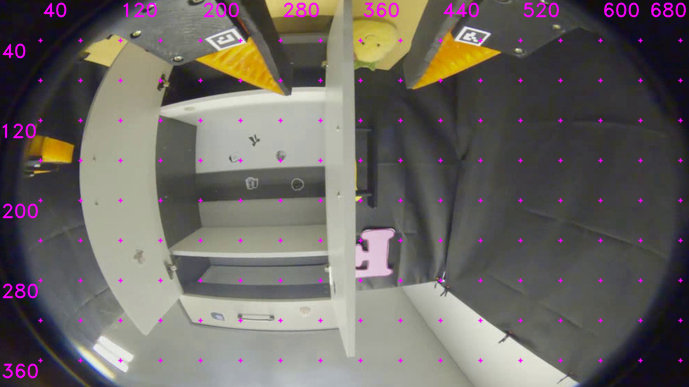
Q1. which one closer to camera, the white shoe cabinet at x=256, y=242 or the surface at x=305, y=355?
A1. the white shoe cabinet at x=256, y=242

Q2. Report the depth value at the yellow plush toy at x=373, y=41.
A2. approx. 55 cm

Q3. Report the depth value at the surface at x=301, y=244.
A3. approx. 60 cm

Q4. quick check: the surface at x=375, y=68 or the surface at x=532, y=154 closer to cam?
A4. the surface at x=532, y=154

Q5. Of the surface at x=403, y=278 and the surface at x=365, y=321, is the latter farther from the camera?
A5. yes

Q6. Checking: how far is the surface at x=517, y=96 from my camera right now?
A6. approx. 62 cm

